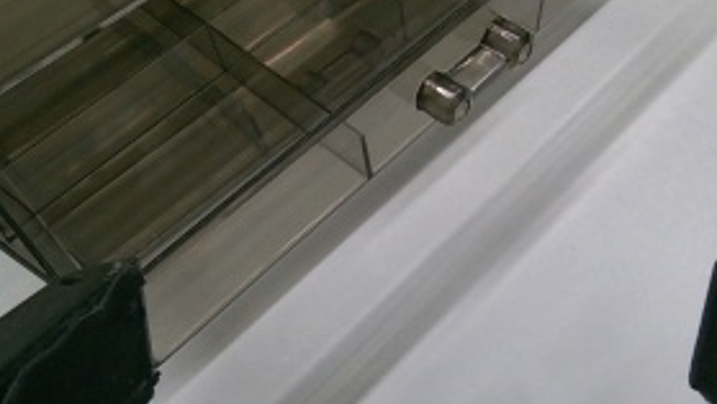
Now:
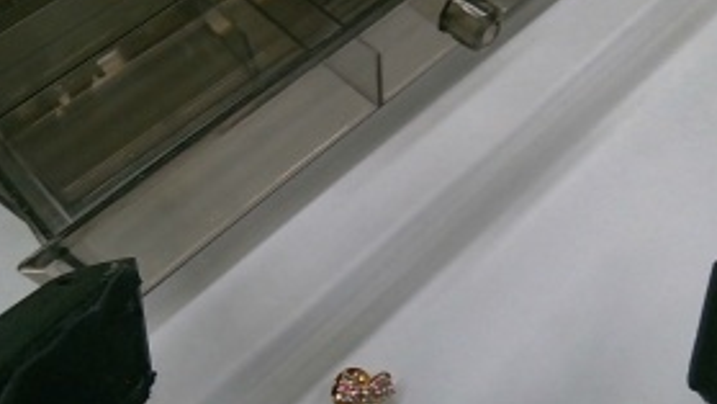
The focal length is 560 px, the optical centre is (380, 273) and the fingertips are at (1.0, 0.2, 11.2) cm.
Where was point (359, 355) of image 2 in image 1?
out of view
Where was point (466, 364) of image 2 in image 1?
out of view
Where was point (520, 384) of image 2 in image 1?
out of view
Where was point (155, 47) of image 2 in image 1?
[178, 134]
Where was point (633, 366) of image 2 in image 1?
[625, 402]
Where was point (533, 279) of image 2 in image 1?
[525, 324]
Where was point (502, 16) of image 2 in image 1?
[471, 95]
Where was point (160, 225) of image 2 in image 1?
[184, 291]
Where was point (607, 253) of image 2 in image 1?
[594, 296]
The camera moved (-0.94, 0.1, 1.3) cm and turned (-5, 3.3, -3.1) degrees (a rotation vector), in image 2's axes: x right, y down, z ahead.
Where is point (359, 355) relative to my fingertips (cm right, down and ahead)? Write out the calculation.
In image 1: out of view, so can't triangulate
Depth ≈ 14.3 cm
Right of the camera = (x − centre x) × depth / focal length = (359 − 380) × 14.3 / 560 = -0.5 cm
Down from the camera = (y − centre y) × depth / focal length = (355 − 273) × 14.3 / 560 = 2.1 cm
From the fingertips = (right, down, depth) − fingertips = (-0.5, 2.1, 14.3) − (1.0, 0.2, 11.2) = (-1.5, 1.9, 3.1) cm
Would the fingertips close on that exact spot? no
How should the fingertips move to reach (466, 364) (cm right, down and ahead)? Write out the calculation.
In image 1: out of view, so can't triangulate
Depth ≈ 14.0 cm
Right of the camera = (x − centre x) × depth / focal length = (466 − 380) × 14.0 / 560 = 2.1 cm
Down from the camera = (y − centre y) × depth / focal length = (364 − 273) × 14.0 / 560 = 2.3 cm
From the fingertips = (right, down, depth) − fingertips = (2.1, 2.3, 14.0) − (1.0, 0.2, 11.2) = (1.1, 2.1, 2.8) cm
Would the fingertips close on that exact spot? no
